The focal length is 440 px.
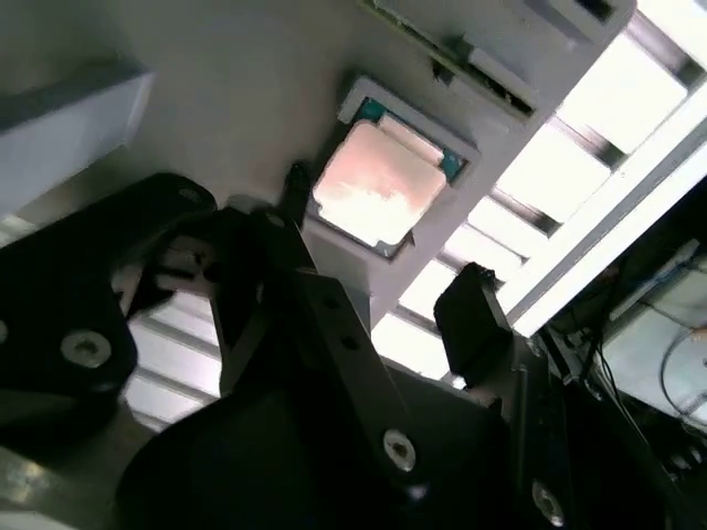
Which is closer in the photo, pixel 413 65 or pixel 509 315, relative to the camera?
pixel 413 65

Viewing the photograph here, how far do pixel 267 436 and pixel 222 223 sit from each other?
0.058 meters

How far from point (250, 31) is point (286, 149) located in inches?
1.78

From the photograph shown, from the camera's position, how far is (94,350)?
0.062 m

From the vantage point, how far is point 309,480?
6.1 centimetres

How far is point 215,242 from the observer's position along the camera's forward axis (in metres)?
0.102

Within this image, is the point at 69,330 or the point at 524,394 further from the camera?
the point at 524,394

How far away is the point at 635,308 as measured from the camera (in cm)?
112.2

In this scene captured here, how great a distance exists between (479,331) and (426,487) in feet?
0.232

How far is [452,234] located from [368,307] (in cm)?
5.4

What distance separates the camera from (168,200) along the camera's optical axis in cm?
9.6

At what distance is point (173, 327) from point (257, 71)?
0.150 meters

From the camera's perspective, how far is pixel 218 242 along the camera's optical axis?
102 millimetres

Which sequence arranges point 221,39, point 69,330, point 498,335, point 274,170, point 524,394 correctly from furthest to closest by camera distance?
point 274,170
point 221,39
point 498,335
point 524,394
point 69,330

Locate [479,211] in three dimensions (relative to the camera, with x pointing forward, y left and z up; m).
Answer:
(0.205, -0.060, 0.024)

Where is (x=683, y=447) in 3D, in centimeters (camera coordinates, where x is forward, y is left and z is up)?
(152.8, -117.0, -65.2)

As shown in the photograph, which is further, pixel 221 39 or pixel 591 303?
pixel 591 303

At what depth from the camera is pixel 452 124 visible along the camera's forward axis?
175 millimetres

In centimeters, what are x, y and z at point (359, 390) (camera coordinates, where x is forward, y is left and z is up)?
(6.9, -0.1, -2.0)

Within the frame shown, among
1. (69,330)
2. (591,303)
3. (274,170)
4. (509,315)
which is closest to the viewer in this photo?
(69,330)

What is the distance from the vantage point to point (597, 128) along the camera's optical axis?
18.4 cm

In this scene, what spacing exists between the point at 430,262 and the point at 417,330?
1.82 inches

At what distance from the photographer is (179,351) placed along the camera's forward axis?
0.254 m
